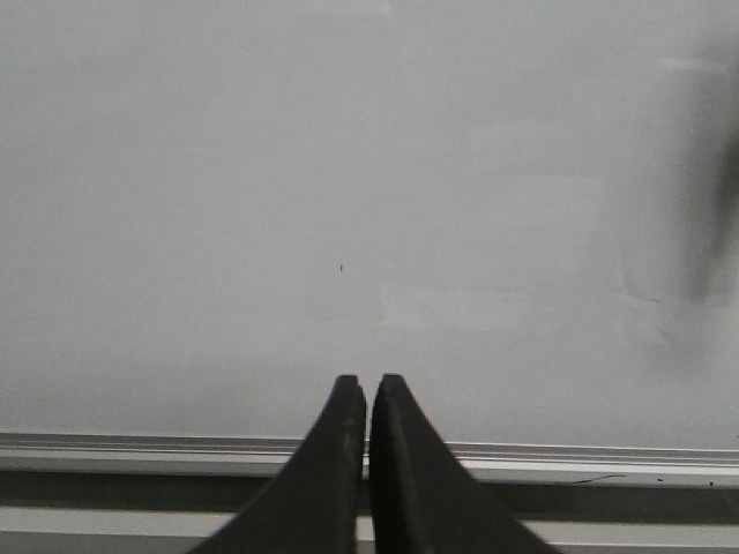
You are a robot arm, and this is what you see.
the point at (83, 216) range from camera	21.8cm
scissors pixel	scissors not found
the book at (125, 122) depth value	not in this picture
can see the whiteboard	1
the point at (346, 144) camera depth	21.1cm
